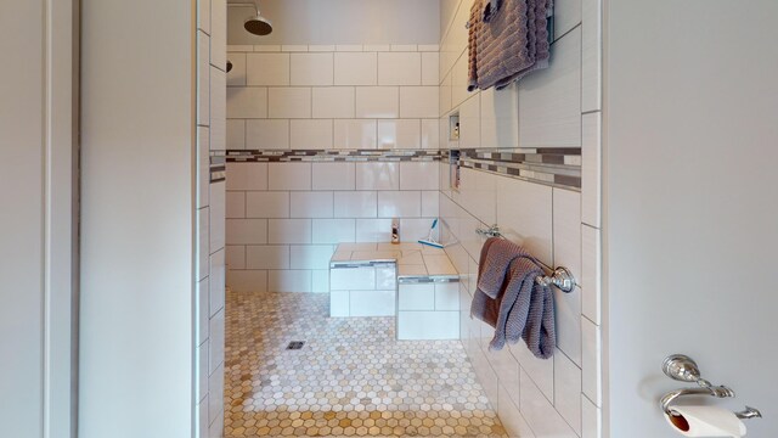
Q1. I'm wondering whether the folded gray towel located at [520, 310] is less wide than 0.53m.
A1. Yes

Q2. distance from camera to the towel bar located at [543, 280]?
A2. 1.57m

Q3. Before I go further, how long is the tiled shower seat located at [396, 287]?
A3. 0.97m

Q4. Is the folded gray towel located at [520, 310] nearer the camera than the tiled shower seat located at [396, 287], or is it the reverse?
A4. The folded gray towel

